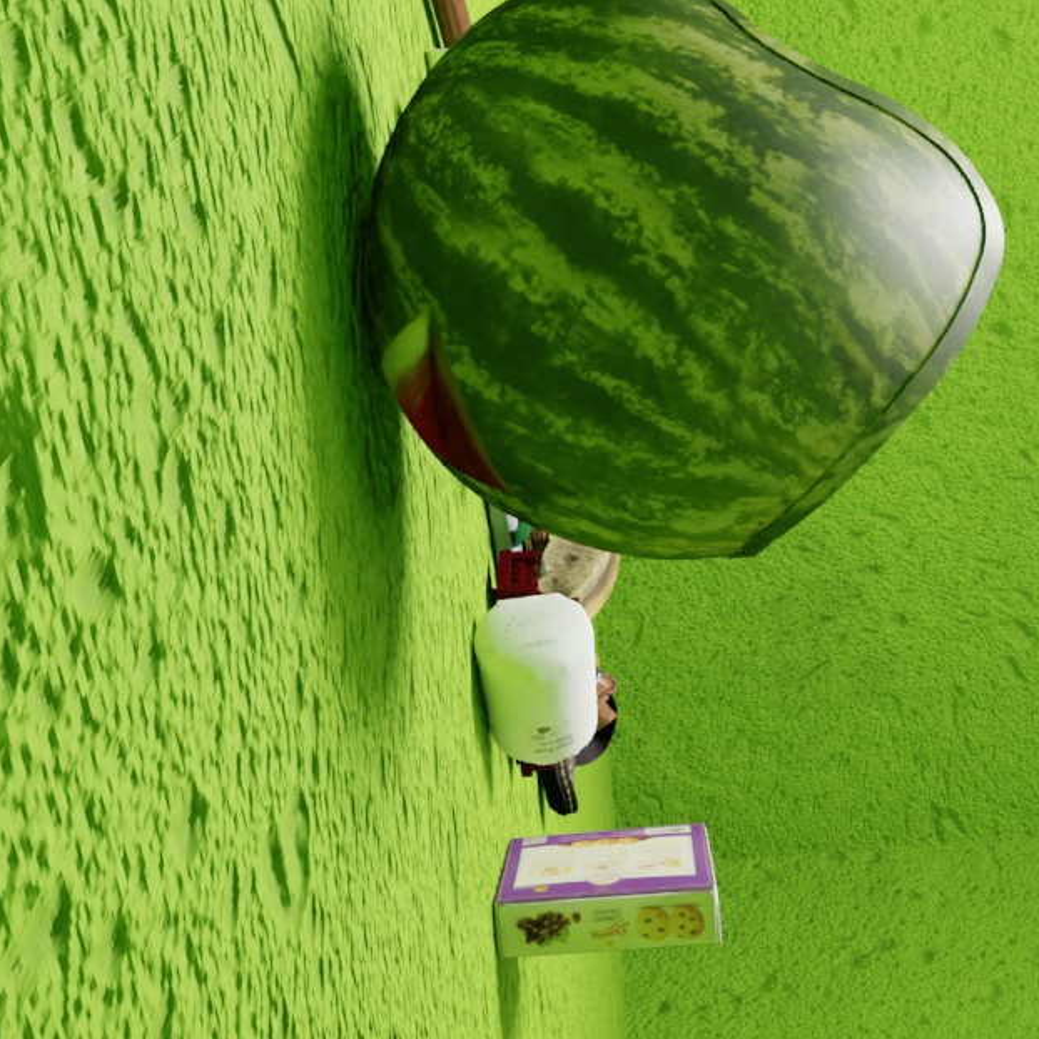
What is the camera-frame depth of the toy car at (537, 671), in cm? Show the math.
Opposite edges: (521, 549), (554, 793)
Actual size across the view ≈ 18.4 cm
Apparent size = √((554 - 521)² + (793 - 549)²) = 246 px
Focal length ≈ 1530 px
Distance = focal length × actual size / apparent size = 1530 × 18.4 / 246 = 114.4 cm
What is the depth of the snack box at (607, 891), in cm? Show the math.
Opposite edges: (493, 902), (718, 885)
Actual size across the view ≈ 15.3 cm
Apparent size = √((718 - 493)² + (902 - 885)²) = 226 px
Distance = focal length × actual size / apparent size = 1530 × 15.3 / 226 = 103.6 cm
